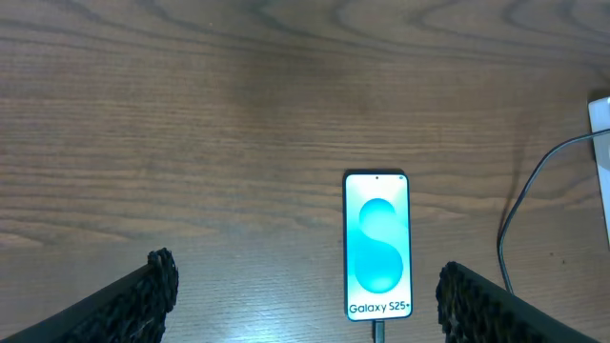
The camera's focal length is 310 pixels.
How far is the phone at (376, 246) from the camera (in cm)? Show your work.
Physical span ≈ 16.1 cm
Endpoints: (374, 170), (379, 318)
Span in pixels = √((379 − 374)² + (318 − 170)²) = 148 px
Distance from the camera = focal length × physical span ÷ span in pixels = 310 × 16.1 ÷ 148 = 33.7 cm
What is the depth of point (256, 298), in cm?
31.7
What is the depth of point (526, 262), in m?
0.376
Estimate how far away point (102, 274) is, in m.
0.295
